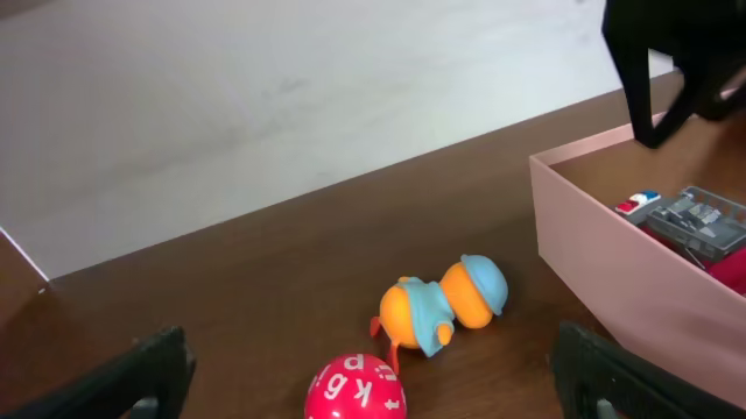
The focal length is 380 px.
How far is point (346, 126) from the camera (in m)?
0.59
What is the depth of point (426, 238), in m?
0.42
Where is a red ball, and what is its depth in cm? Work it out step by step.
Position in the image: (356, 391)
Edges: (310, 386), (401, 386)
Span in pixels = 401 − 310 = 91 px
True span ≈ 5.4 cm
Depth = focal length × true span / span in pixels = 380 × 5.4 / 91 = 22.5 cm
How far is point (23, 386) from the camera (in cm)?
41.1
